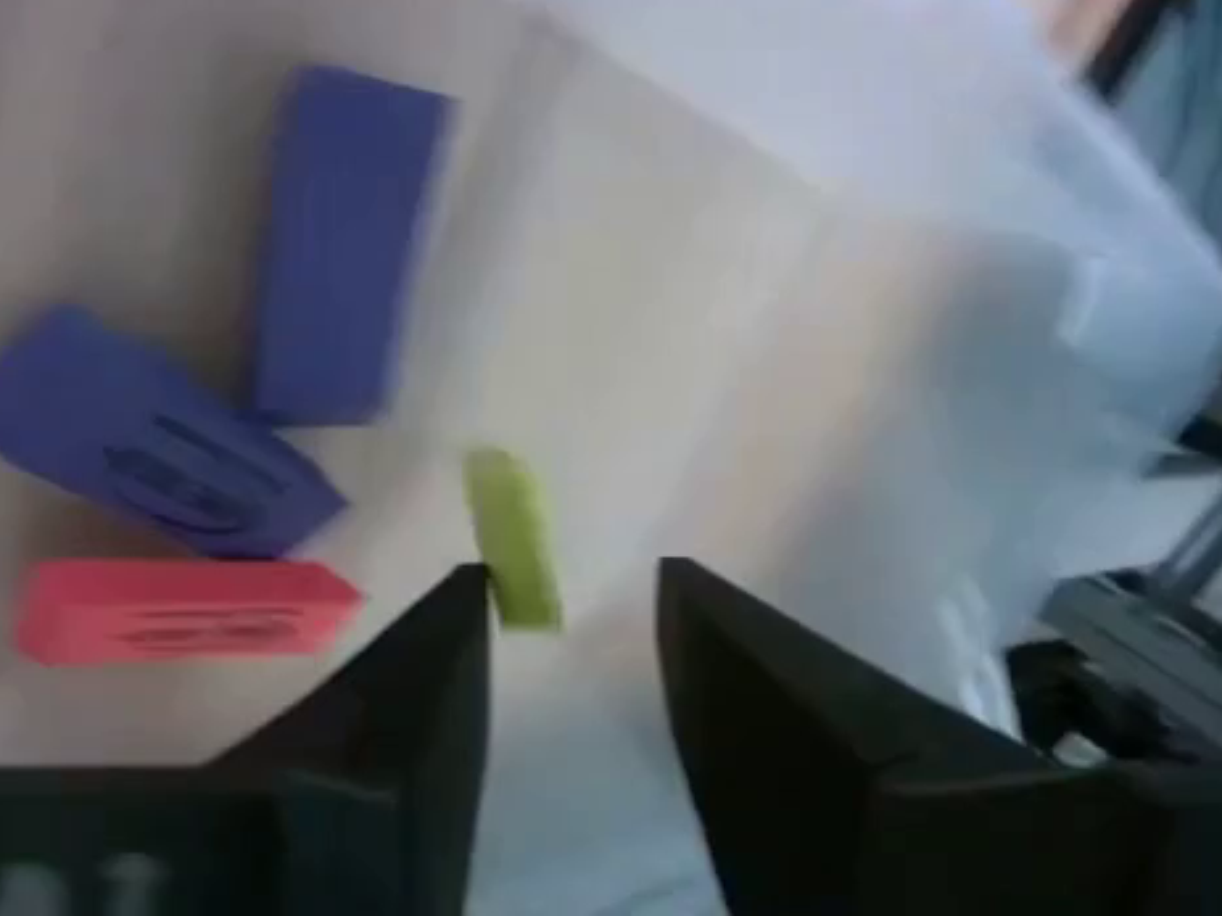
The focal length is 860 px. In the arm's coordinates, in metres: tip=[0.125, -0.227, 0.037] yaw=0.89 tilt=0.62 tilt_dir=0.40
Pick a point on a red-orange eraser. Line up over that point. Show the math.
Red-orange eraser: pixel (183, 613)
Where the gripper would land: (414, 436)
Error right in the picture ≈ -0.043 m
Error up in the picture ≈ 0.001 m
Picture right, in the arm's axes = (cos(yaw), sin(yaw)) = (cos(0.89), sin(0.89)) = (0.629, 0.777)
Picture up, in the arm's axes = (-sin(yaw), cos(yaw)) = (-0.777, 0.629)
Move = error right · picture right + error up · picture up = -0.043 · (0.629, 0.777) + 0.001 · (-0.777, 0.629) = (-0.028, -0.033) m
Target = tip + move = (0.125, -0.227) + (-0.028, -0.033) = (0.097, -0.260) m
Distance to move = √((-0.028)² + (-0.033)²) = 0.043 m
Lined up before moving (within 0.02 m)? 0.043 ≥ 0.02, so no
